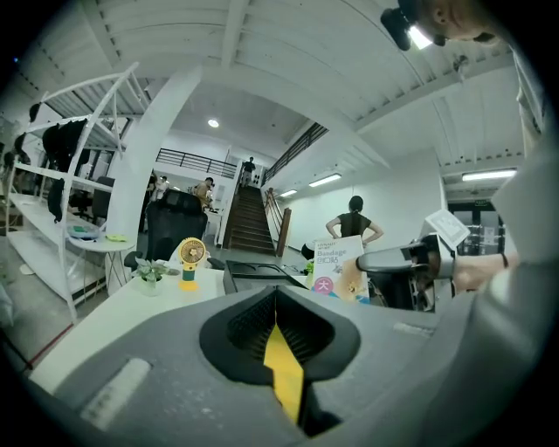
(1) I'd like the distance from the camera to the point at x=302, y=214.
Solution: 15.9 feet
(2) Would you say the bandage box at x=339, y=267 or the point at x=345, y=127 is farther from the camera?
Solution: The point at x=345, y=127
(3) I want the depth gap: how far behind the point at x=282, y=262 is the point at x=252, y=111?
Solution: 6.1 feet
(4) Distance of the point at x=252, y=245 from the lens?
Solution: 11.2 feet
(5) How much distance lies between the bandage box at x=339, y=267 and the point at x=302, y=214, point to point?
Solution: 15.6 feet
(6) Need the closer of the point at x=271, y=149 and the point at x=265, y=244 to the camera.
Solution: The point at x=265, y=244
